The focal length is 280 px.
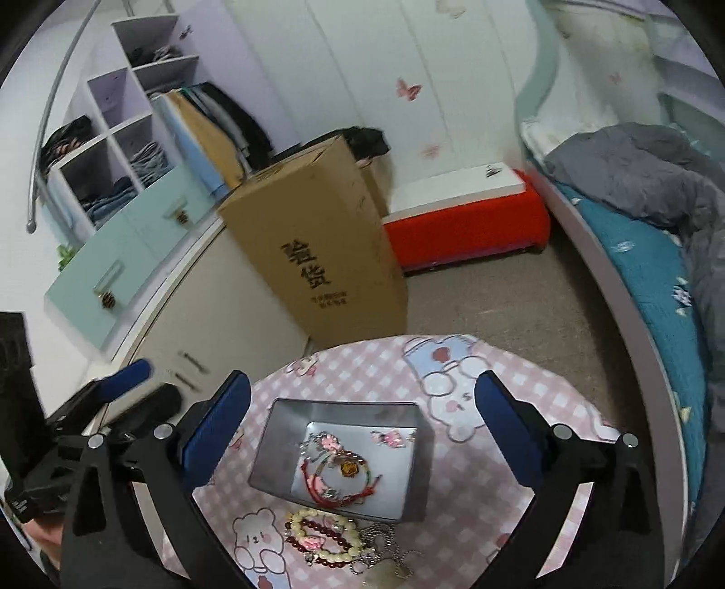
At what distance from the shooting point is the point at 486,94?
0.979 m

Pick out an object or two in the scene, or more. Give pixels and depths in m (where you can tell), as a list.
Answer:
- tall cardboard box [316,253]: 0.945 m
- open silver tin [335,408]: 0.231 m
- silver chain [385,553]
- pink checked cloth [363,362]: 0.324 m

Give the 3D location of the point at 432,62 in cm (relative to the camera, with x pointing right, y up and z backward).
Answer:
(32.4, 106.7, -92.4)

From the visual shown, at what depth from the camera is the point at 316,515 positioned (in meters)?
0.209

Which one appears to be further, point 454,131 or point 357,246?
point 454,131

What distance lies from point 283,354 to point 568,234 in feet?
4.200

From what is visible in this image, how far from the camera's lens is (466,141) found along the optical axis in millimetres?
1184

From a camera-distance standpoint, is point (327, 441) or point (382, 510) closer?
point (382, 510)

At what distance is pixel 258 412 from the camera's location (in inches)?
13.03

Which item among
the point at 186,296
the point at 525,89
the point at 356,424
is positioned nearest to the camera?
the point at 356,424

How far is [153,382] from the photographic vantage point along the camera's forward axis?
0.581 meters

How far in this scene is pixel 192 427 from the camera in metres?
0.068

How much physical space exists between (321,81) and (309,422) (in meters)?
1.419

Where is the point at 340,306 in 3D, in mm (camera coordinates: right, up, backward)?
(-87, -47, -1122)

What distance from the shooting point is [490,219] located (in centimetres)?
110.9

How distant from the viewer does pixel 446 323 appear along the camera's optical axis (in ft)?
3.887

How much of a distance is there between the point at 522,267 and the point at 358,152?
0.928m

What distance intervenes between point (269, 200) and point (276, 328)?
1.786 ft
